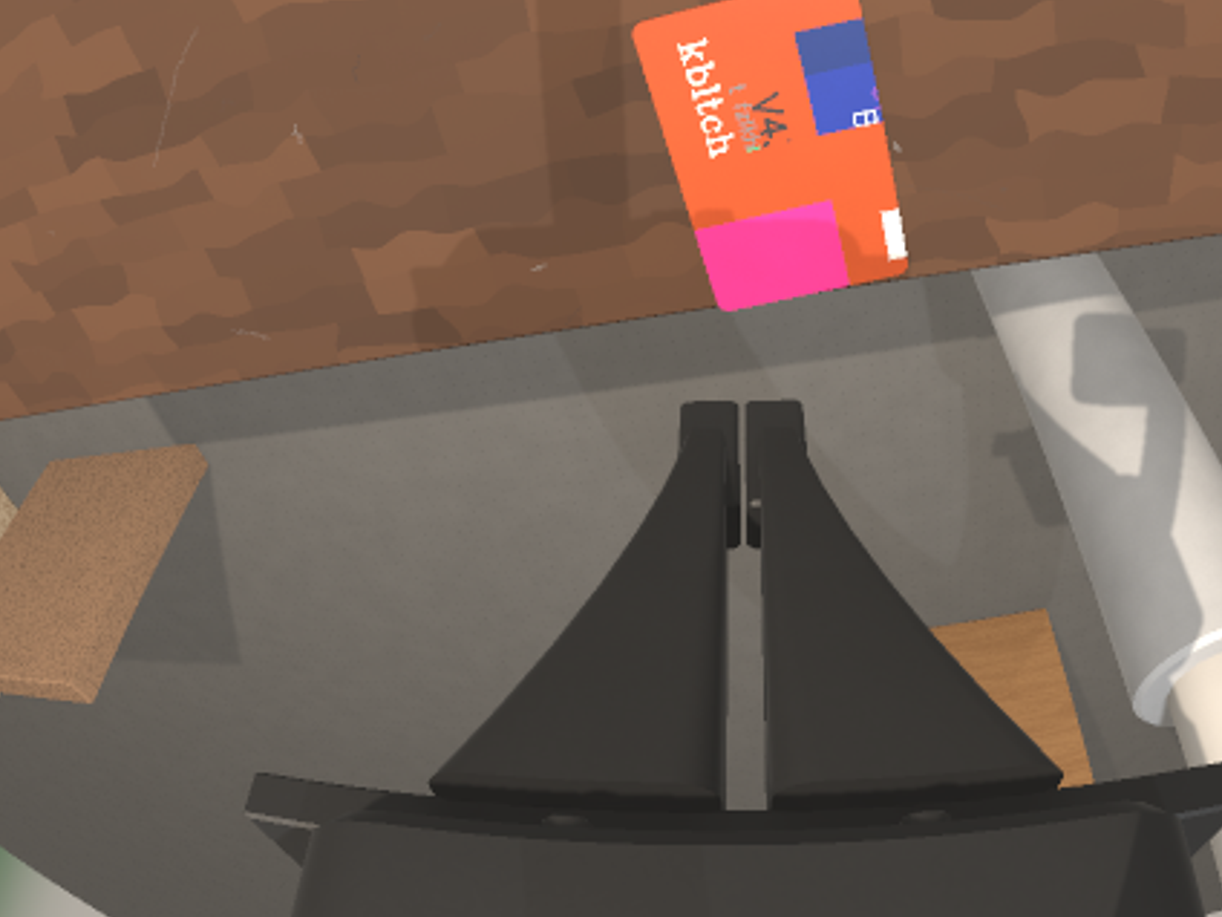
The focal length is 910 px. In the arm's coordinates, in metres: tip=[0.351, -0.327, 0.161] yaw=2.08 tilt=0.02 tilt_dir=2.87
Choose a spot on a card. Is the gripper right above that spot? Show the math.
Card: pixel (776, 139)
Spot straight below the gripper: (731, 153)
Error right in the image ≈ 0.011 m
Error up in the image ≈ 0.004 m
Image right, in the arm's axes = (cos(yaw), sin(yaw)) = (cos(2.08), sin(2.08)) = (-0.487, 0.873)
Image up, in the arm's axes = (-sin(yaw), cos(yaw)) = (-0.873, -0.487)
Move = error right × image right + error up × image up = 0.011 × (-0.487, 0.873) + 0.004 × (-0.873, -0.487) = (-0.009, 0.008) m
Target = tip + move = (0.351, -0.327) + (-0.009, 0.008) = (0.342, -0.319) m
Length of the move = √((-0.009)² + 0.008²) = 0.012 m
Lined up (within 0.02 m)? 0.012 < 0.02, so yes
